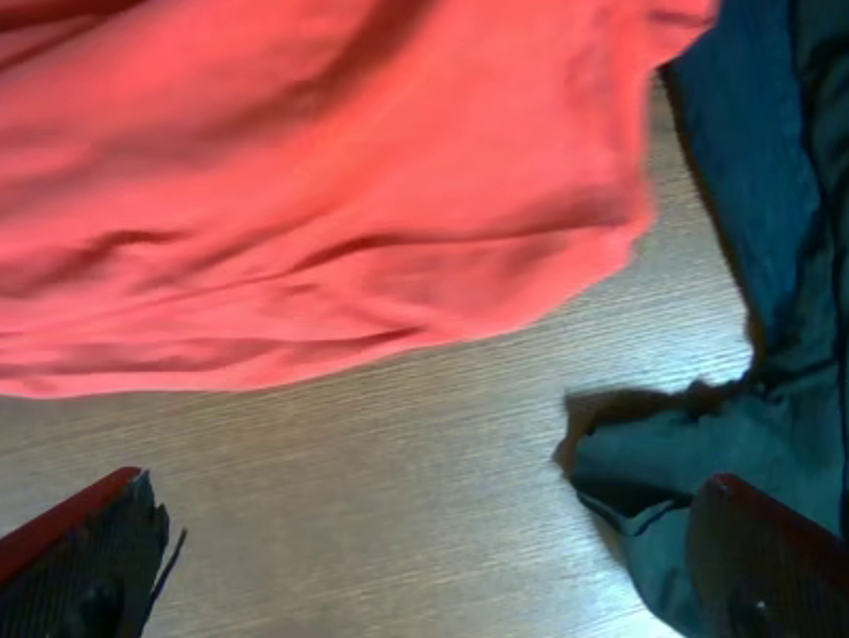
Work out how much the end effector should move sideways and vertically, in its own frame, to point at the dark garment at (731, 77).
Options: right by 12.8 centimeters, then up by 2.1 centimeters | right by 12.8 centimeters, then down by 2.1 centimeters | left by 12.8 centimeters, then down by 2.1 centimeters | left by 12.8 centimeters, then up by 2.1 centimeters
right by 12.8 centimeters, then up by 2.1 centimeters
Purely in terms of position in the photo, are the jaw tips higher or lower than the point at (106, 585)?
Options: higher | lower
higher
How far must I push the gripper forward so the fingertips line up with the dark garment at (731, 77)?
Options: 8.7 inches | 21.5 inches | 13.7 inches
8.7 inches
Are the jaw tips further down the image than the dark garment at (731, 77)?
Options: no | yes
yes
